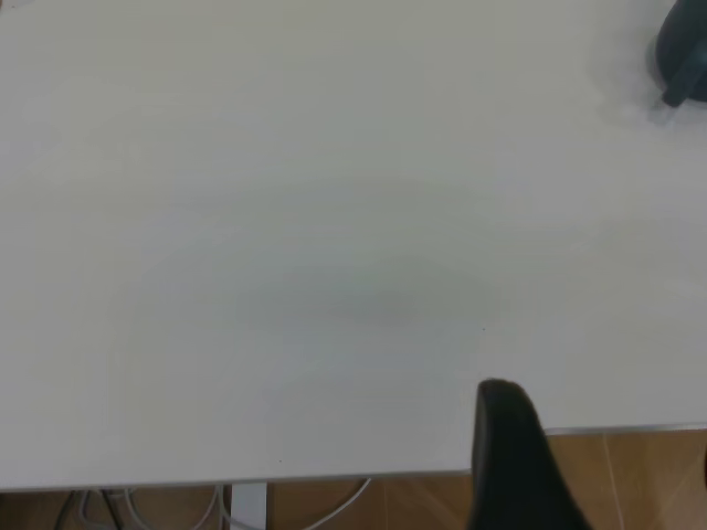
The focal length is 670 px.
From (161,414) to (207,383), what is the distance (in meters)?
0.035

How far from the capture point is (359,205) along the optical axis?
1.720 ft

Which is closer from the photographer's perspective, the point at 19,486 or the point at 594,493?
the point at 19,486

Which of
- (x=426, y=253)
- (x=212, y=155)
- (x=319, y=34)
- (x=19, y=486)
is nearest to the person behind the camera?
(x=19, y=486)

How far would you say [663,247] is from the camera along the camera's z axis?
19.98 inches

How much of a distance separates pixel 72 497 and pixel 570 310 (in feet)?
3.447

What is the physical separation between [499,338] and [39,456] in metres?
0.318

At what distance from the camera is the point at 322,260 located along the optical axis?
19.86 inches

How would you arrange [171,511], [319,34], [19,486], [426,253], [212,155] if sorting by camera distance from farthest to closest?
[171,511]
[319,34]
[212,155]
[426,253]
[19,486]

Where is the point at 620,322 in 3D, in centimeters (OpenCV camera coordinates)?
(18.4, 3.5, 48.3)

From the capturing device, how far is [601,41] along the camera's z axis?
1.946 feet

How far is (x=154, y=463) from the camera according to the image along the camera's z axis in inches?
17.47

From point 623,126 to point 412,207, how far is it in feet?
0.619

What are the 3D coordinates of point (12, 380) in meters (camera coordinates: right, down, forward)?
(-0.238, 0.074, 0.467)

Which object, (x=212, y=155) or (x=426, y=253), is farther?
(x=212, y=155)

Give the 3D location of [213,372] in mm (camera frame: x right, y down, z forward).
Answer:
(-102, 69, 468)

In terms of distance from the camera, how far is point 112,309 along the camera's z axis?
48.8cm

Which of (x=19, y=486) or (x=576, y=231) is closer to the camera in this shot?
(x=19, y=486)

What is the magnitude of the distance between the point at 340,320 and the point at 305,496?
800 millimetres

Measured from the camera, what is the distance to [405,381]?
0.465 metres

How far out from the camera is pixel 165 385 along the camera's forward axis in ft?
1.525

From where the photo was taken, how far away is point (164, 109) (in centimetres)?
56.3

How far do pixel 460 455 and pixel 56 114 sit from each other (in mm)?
419
